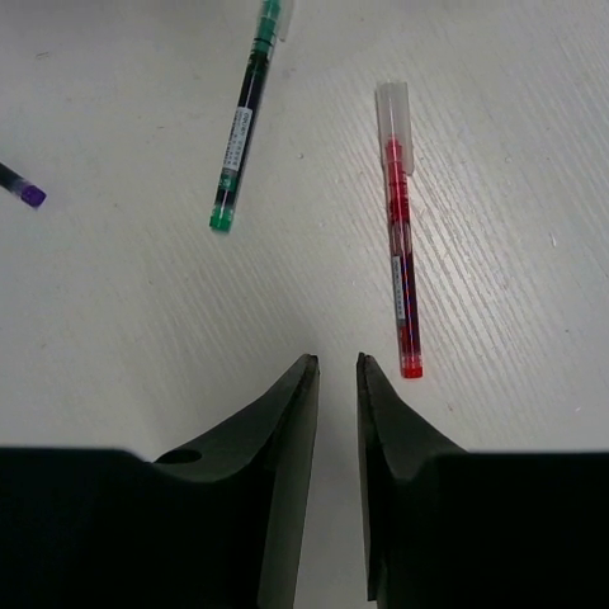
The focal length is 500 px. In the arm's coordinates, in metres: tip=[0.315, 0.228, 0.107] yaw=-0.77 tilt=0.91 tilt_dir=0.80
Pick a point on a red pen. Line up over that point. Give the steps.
Red pen: pixel (392, 94)
Spot straight below the gripper: (347, 351)
Gap right in the picture ≈ 0.021 m
Gap up in the picture ≈ 0.125 m
Picture right, in the arm's axes = (cos(yaw), sin(yaw)) = (cos(-0.77), sin(-0.77)) = (0.718, -0.696)
Picture up, in the arm's axes = (-sin(yaw), cos(yaw)) = (0.696, 0.718)
Move = gap right · picture right + gap up · picture up = 0.021 · (0.718, -0.696) + 0.125 · (0.696, 0.718) = (0.102, 0.075) m
Target = tip + move = (0.315, 0.228) + (0.102, 0.075) = (0.417, 0.303) m
Distance to move = √(0.102² + 0.075²) = 0.127 m
Lined up before the move (within 0.02 m)? 0.127 ≥ 0.02, so no
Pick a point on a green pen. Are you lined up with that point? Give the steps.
Green pen: pixel (237, 155)
Spot straight below the gripper: (347, 351)
Gap right in the picture ≈ -0.052 m
Gap up in the picture ≈ 0.094 m
Picture right, in the arm's axes = (cos(yaw), sin(yaw)) = (cos(-0.77), sin(-0.77)) = (0.718, -0.696)
Picture up, in the arm's axes = (-sin(yaw), cos(yaw)) = (0.696, 0.718)
Move = gap right · picture right + gap up · picture up = -0.052 · (0.718, -0.696) + 0.094 · (0.696, 0.718) = (0.028, 0.104) m
Target = tip + move = (0.315, 0.228) + (0.028, 0.104) = (0.343, 0.332) m
Distance to move = √(0.028² + 0.104²) = 0.108 m
Lined up (within 0.02 m)? 0.108 ≥ 0.02, so no
